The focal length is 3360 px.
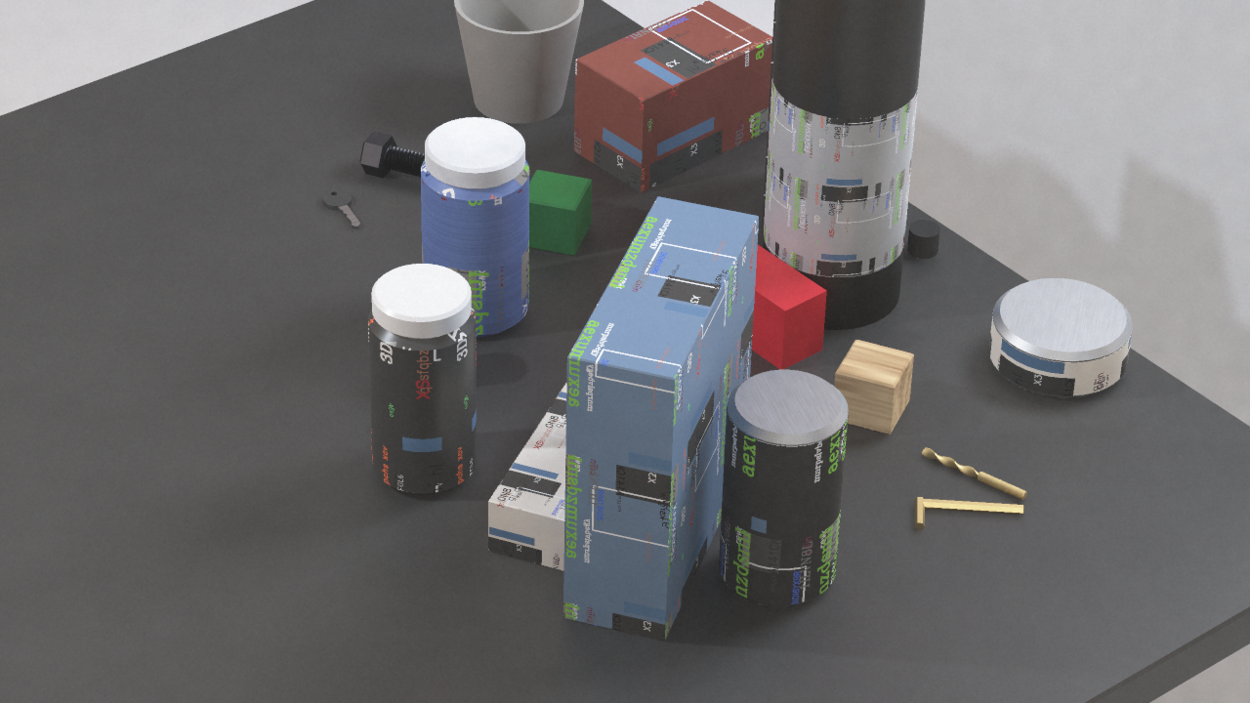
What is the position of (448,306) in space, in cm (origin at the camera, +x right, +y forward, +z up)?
(-9.9, 188.1, 2.5)

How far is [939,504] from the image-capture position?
76.64 inches

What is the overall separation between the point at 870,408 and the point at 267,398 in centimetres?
36.2

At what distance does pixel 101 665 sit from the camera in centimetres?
182.5

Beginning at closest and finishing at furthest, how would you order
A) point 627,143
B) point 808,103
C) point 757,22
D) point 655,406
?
point 655,406 < point 808,103 < point 627,143 < point 757,22

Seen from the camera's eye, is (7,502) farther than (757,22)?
No

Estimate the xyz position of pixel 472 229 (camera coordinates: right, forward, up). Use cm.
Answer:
(-9.2, 202.0, 7.3)

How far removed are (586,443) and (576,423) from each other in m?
0.01

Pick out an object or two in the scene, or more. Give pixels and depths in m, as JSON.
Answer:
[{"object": "box", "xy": [672, 95], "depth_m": 2.182}, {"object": "jar", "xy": [423, 379], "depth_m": 1.892}]

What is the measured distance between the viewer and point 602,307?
1794mm

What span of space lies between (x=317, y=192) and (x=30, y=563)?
403 mm

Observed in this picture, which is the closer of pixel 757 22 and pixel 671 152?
pixel 671 152

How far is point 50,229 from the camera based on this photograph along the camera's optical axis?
2.16 m

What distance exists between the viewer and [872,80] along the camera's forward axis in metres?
1.98

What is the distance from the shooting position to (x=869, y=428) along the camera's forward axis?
79.02 inches

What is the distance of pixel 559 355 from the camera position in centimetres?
206.2

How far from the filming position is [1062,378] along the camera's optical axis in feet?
6.64

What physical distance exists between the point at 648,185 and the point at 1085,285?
1.010ft
